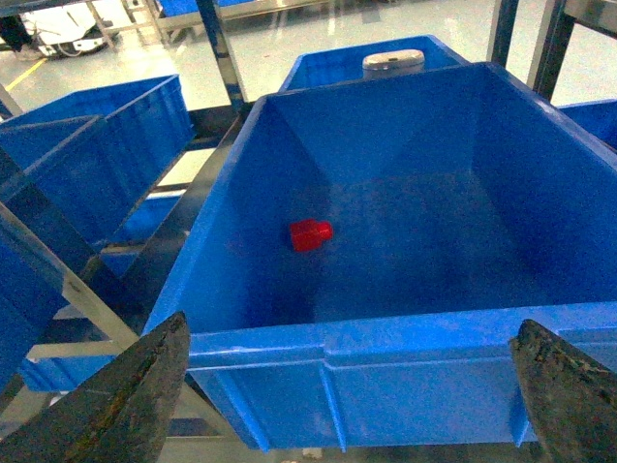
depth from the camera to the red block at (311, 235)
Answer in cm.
54.9 centimeters
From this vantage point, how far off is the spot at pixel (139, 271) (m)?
0.513 meters
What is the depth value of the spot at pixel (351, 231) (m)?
0.582 meters
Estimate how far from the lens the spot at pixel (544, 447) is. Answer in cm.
8.5 centimeters
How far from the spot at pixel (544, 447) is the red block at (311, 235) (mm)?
469 millimeters
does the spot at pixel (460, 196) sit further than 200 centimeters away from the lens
nope
